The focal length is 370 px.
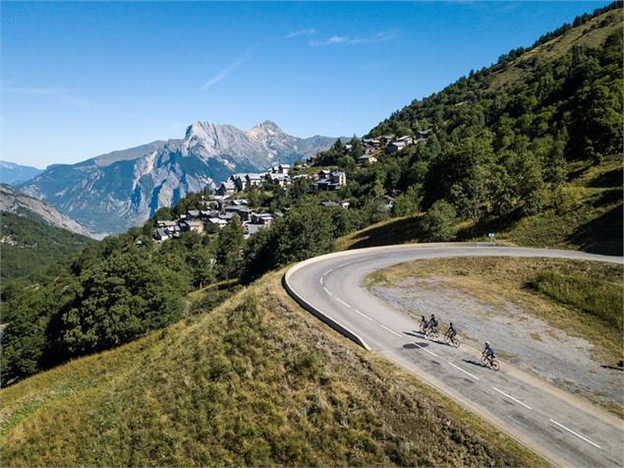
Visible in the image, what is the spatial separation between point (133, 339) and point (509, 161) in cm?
7041

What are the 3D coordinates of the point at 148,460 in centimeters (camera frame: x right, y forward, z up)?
(-830, 1875, -1153)

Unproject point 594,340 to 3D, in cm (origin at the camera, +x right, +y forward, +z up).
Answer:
(1929, 2520, -729)

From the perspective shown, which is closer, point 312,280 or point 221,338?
point 221,338

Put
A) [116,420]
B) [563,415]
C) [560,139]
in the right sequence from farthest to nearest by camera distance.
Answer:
1. [560,139]
2. [116,420]
3. [563,415]

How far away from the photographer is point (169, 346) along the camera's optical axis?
31.5 meters

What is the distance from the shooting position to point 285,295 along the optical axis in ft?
110

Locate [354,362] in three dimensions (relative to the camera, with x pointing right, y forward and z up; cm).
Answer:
(251, 2188, -761)

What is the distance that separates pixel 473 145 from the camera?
60.7m

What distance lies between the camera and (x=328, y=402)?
19266 millimetres

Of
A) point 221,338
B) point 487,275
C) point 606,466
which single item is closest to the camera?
point 606,466

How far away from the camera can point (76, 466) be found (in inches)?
768

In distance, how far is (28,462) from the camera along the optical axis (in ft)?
67.0

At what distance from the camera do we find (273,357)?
23.5m

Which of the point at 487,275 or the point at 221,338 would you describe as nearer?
the point at 221,338

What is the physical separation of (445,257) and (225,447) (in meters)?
33.9

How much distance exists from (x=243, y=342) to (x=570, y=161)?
73.7 m

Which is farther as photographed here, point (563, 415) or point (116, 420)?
point (116, 420)

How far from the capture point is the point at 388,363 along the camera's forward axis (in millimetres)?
21766

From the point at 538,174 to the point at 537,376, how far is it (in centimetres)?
3892

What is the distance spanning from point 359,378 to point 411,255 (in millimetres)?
29287

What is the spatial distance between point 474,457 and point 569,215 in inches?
1782

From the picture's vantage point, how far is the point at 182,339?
102 ft
